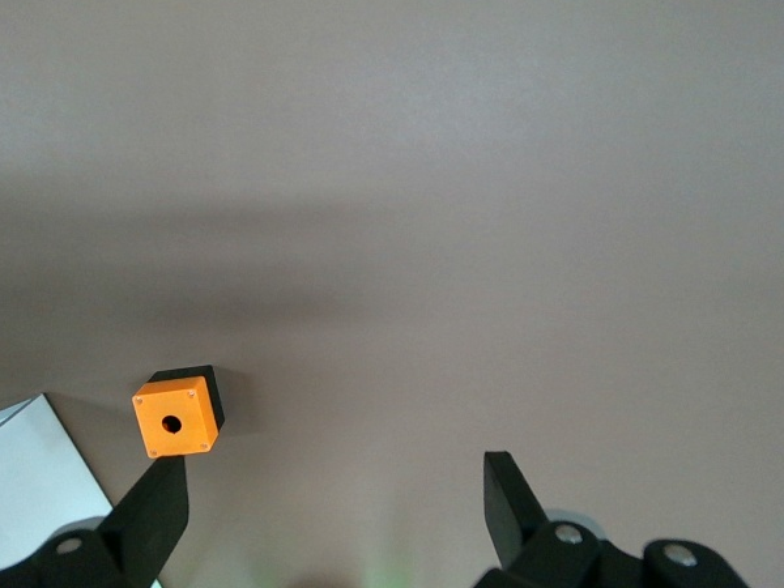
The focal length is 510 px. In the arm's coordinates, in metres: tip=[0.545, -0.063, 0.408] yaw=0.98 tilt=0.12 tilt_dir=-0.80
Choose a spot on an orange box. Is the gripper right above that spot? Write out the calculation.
Orange box: at (177, 416)
Going straight down, the gripper lands at: (364, 243)
Offset right in the picture ≈ -0.207 m
Offset up in the picture ≈ -0.178 m
Picture right, in the arm's axes = (cos(yaw), sin(yaw)) = (cos(0.98), sin(0.98)) = (0.557, 0.830)
Picture up, in the arm's axes = (-sin(yaw), cos(yaw)) = (-0.830, 0.557)
Move = offset right * picture right + offset up * picture up = -0.207 * (0.557, 0.830) + (-0.178) * (-0.830, 0.557) = (0.032, -0.271) m
New position = tip + move = (0.545, -0.063) + (0.032, -0.271) = (0.577, -0.334) m
Length of the move = sqrt(0.032^2 + (-0.271)^2) = 0.273 m
Lined up (within 0.02 m)? 0.273 >= 0.02, so no
